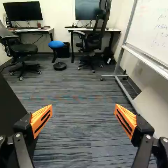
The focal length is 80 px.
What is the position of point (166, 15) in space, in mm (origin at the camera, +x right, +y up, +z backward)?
(672, 559, -692)

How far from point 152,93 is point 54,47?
1.767 m

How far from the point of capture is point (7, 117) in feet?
1.503

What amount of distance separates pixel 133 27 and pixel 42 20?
2.218 m

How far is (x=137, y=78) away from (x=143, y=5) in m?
0.973

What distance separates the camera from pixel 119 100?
1319mm

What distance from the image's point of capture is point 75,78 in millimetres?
1777

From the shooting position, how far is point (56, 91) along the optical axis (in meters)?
1.442

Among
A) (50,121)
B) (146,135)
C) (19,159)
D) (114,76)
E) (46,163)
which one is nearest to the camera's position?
(19,159)

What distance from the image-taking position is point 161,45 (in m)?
0.743

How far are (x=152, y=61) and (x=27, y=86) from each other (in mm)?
1869

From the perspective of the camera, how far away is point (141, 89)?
137.2 cm

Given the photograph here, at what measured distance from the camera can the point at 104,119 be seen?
3.484 ft

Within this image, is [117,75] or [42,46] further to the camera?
[42,46]

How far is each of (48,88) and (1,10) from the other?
225.3 centimetres

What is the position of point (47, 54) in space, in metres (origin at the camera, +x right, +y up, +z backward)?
(-1.240, 0.983, -2.833)

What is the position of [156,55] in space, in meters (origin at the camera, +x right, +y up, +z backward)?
(0.664, 0.258, -0.793)

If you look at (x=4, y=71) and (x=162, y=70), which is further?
(x=4, y=71)

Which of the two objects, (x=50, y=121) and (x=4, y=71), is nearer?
(x=50, y=121)

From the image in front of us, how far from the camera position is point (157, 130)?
86.9 centimetres

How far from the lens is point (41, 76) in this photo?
5.857 feet

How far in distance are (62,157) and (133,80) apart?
158.1cm

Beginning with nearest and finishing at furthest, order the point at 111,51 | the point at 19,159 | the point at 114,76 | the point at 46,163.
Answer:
the point at 19,159 < the point at 46,163 < the point at 114,76 < the point at 111,51
